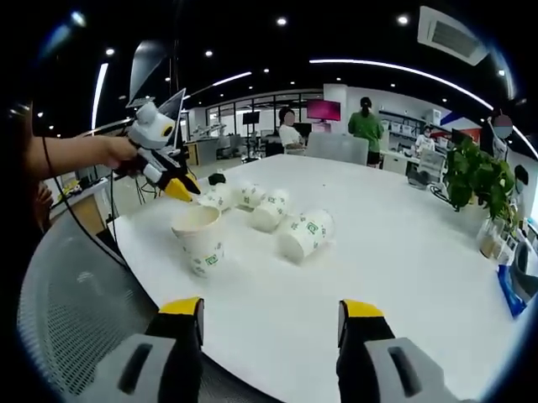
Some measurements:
the white paper cup at (266, 217), width Answer: About 54 mm.
Length of the white paper cup at (266, 217)? Answer: About 97 mm.
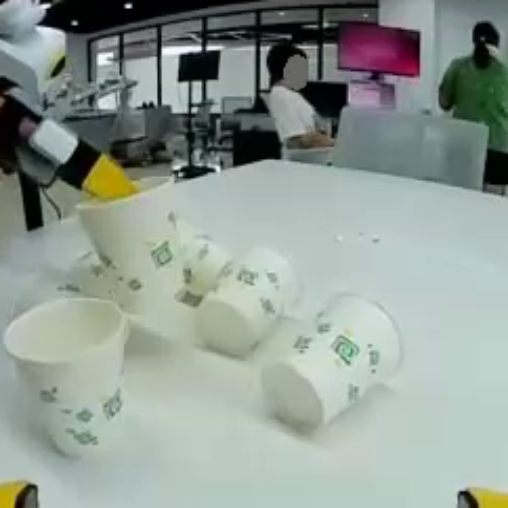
the paper cup at (131, 231), width Answer: About 55 mm.
